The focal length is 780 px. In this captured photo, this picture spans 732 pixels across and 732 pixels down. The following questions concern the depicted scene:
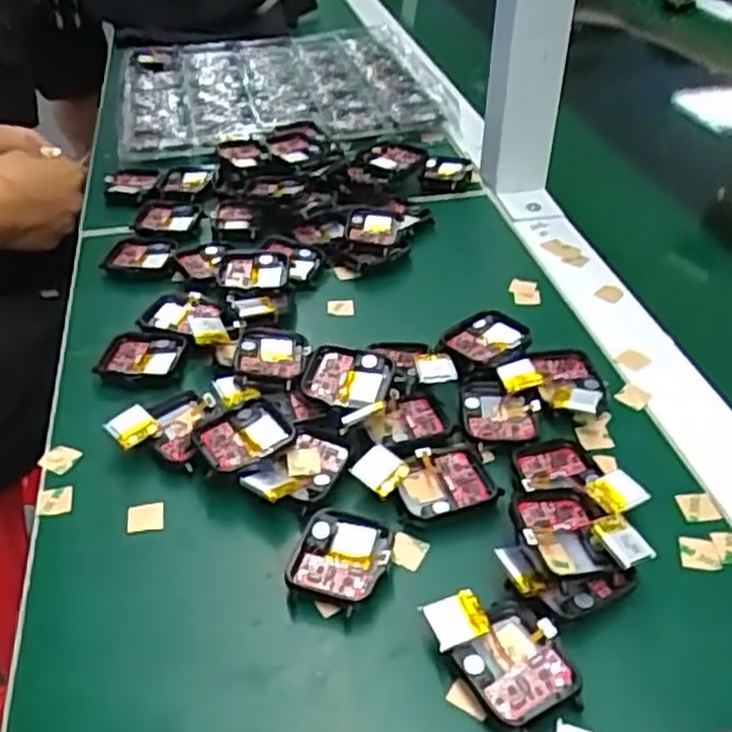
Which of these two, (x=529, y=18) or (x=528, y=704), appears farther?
(x=529, y=18)

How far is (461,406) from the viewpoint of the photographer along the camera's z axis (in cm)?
39.7

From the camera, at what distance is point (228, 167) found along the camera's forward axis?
576mm

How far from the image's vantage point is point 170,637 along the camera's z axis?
30.4cm

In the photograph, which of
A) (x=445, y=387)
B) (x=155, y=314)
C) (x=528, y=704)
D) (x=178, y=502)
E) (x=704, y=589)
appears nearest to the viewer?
(x=528, y=704)

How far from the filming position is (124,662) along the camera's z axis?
0.30 meters

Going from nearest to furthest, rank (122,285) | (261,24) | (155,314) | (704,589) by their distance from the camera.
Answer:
(704,589)
(155,314)
(122,285)
(261,24)

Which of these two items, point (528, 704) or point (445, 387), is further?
point (445, 387)

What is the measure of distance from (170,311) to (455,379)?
0.18 meters

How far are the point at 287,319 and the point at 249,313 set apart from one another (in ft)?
0.09

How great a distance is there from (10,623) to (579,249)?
0.68 meters

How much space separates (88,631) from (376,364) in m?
0.18

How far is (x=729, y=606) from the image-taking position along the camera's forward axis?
318 mm

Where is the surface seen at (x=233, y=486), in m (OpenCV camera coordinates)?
(-0.059, 0.054, 0.350)

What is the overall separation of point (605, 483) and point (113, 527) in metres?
0.22

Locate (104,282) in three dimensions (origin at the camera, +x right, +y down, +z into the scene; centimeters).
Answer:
(-16.9, -5.4, 50.7)

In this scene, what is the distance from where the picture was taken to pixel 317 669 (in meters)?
0.29

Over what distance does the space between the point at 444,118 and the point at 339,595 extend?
47.3 cm

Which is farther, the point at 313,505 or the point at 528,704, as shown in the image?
the point at 313,505

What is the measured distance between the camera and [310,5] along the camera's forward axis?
965 mm

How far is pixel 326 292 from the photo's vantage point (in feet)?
1.62

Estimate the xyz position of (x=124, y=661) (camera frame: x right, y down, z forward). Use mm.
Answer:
(-92, 112, 297)

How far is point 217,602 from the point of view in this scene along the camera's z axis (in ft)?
1.03
